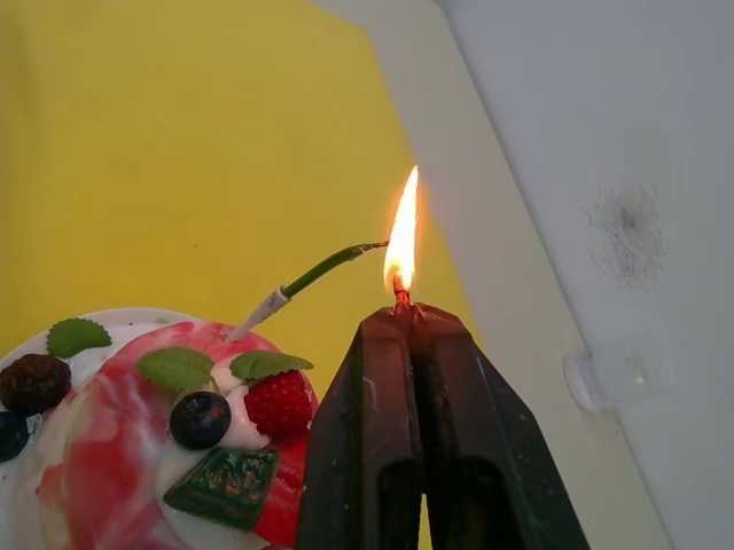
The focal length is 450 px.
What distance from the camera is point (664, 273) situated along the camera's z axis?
53.0 cm

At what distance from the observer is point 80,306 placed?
0.173 metres

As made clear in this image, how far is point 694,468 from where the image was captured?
1.661 ft

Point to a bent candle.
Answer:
(322, 269)

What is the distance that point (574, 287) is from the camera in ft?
1.957

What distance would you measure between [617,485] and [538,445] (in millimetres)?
537

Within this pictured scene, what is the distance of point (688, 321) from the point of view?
51.2cm

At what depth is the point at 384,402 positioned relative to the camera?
66 millimetres

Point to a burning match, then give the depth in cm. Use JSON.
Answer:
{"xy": [401, 298], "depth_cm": 10.1}

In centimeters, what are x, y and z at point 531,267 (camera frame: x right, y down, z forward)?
(20.4, -0.5, 55.4)

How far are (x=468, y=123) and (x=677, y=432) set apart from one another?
457mm

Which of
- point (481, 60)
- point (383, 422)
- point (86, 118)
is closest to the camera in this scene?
point (383, 422)

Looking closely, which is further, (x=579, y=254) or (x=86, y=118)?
(x=579, y=254)

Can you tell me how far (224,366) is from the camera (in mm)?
127

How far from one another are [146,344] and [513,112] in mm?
653

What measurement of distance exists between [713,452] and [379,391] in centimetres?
60.5

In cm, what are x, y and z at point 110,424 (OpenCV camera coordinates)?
(-6.4, 3.8, 11.2)

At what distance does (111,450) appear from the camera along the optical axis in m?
0.109

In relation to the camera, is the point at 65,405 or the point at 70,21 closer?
the point at 65,405
